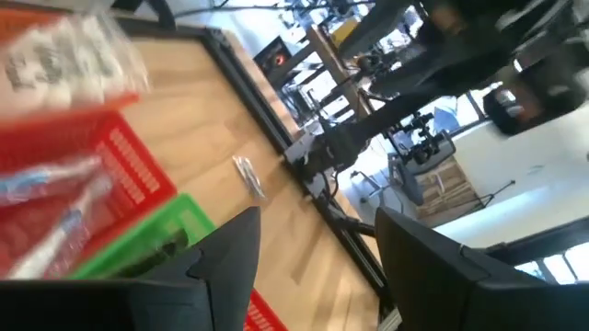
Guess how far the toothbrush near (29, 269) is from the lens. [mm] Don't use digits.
One hundred ninety-two millimetres
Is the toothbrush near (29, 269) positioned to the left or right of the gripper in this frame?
Left
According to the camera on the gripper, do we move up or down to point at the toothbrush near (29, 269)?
Down
